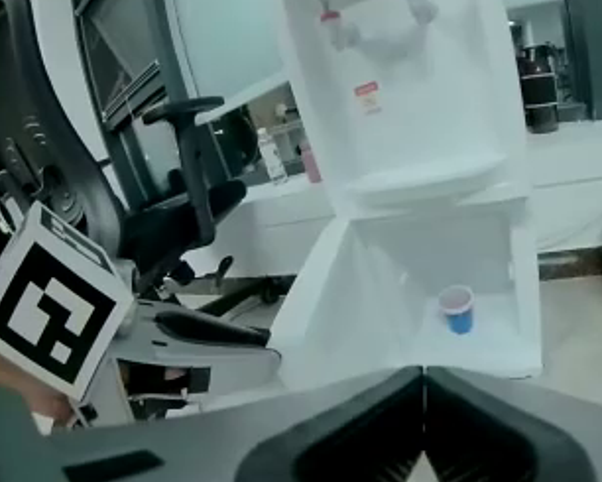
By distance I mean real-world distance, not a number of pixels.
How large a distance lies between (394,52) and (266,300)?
1.007 m

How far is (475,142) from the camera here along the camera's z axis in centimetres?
31.1

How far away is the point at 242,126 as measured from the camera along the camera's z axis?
146.9 centimetres

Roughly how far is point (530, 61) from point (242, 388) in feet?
2.878

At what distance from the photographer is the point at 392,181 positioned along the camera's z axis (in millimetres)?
360

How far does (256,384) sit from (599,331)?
25.63 inches

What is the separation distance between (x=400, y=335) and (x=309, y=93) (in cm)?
46.6

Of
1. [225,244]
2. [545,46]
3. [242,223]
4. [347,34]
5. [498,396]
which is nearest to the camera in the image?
[498,396]

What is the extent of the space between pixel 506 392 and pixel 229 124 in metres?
1.604

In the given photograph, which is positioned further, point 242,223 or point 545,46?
point 242,223

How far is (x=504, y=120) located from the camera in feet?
0.854

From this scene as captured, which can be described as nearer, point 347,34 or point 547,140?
point 347,34

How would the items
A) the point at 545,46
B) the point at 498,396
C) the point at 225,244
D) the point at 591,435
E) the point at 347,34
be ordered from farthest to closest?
the point at 225,244 > the point at 545,46 > the point at 347,34 > the point at 498,396 > the point at 591,435

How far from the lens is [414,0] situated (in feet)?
0.811

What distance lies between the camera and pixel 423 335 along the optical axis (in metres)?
0.581

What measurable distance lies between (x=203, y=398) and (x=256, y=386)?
0.147 feet

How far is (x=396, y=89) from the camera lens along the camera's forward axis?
0.342 metres

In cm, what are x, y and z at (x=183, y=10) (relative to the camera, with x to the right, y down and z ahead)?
(-62.6, -100.6, 123.1)

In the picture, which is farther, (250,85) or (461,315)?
(250,85)

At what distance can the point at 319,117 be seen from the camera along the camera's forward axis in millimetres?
404

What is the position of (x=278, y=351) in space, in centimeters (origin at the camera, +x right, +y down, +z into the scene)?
(-2.2, 9.2, 25.9)

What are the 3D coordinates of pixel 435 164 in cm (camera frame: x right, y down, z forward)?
(16.7, -10.0, 34.6)

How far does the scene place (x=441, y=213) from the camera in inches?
14.24
